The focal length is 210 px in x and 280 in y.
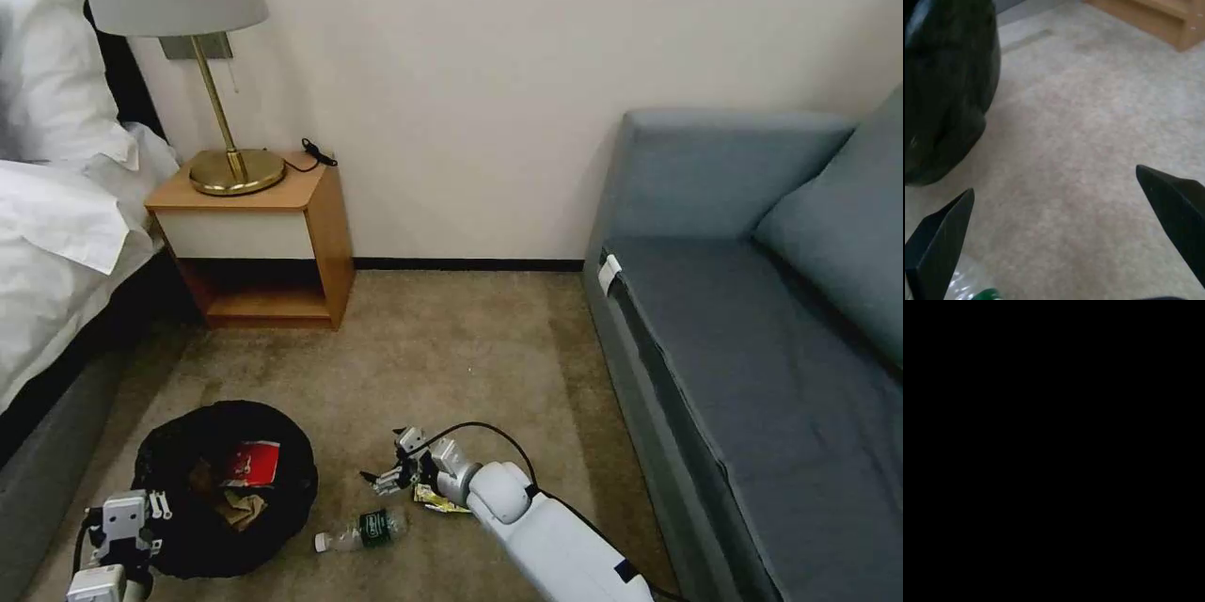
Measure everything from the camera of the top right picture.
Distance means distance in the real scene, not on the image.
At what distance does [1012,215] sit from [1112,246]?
0.134 m

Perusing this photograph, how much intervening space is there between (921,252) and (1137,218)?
262 millimetres

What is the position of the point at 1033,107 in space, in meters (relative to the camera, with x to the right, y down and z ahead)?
(-0.044, -0.066, 0.417)

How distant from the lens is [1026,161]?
0.339 metres

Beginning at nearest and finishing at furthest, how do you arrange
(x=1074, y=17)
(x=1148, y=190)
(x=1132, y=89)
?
(x=1148, y=190), (x=1132, y=89), (x=1074, y=17)

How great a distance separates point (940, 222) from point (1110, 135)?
318mm

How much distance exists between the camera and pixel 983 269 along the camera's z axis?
24.5cm

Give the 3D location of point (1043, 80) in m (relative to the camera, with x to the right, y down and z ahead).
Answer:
(-0.028, -0.120, 0.470)

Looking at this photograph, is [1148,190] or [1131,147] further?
[1131,147]

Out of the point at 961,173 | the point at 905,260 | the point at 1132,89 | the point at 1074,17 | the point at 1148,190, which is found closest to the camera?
the point at 905,260

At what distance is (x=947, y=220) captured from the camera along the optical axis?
0.306 feet

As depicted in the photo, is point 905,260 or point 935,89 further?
point 935,89

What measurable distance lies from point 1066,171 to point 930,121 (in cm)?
20.1

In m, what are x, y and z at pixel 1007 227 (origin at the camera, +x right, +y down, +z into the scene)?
(-0.064, 0.079, 0.274)

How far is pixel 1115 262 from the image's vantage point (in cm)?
24.9

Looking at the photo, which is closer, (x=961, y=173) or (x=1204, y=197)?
(x=1204, y=197)

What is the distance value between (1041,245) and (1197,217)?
0.204 meters

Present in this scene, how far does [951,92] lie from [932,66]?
2.5cm

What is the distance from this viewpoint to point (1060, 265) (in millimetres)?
248

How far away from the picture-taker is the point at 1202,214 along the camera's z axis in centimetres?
8.3

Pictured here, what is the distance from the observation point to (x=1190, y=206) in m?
0.088

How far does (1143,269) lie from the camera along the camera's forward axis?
0.244 metres

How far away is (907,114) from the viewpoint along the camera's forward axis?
163mm
